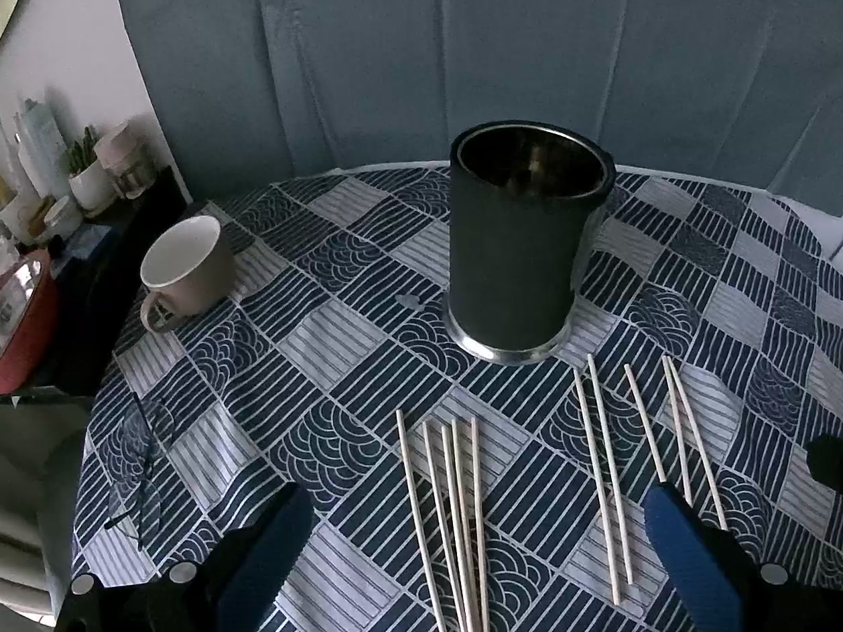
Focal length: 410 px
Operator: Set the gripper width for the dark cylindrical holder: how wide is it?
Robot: 9.7 cm.
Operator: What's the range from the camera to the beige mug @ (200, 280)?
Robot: 32.1 cm.
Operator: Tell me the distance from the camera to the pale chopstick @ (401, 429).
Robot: 31.0 cm.
